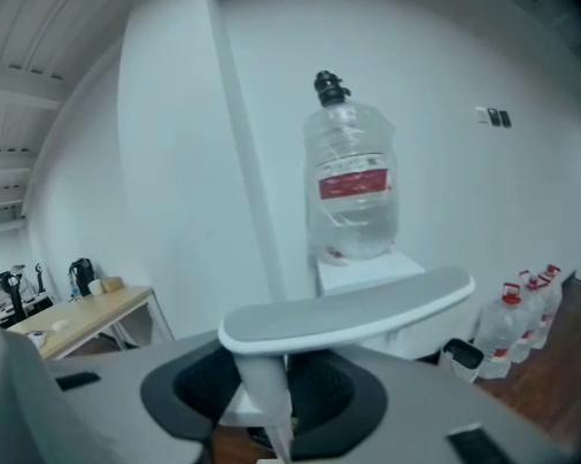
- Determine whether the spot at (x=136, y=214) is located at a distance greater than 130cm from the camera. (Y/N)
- N
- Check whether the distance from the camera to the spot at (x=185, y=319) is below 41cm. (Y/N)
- N
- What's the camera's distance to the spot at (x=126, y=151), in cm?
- I'd say 48cm.
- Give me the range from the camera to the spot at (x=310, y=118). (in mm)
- Its depth is about 481mm.
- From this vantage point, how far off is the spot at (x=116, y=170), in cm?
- Looks like 76cm.
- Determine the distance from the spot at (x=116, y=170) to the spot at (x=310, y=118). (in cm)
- roughly 121cm
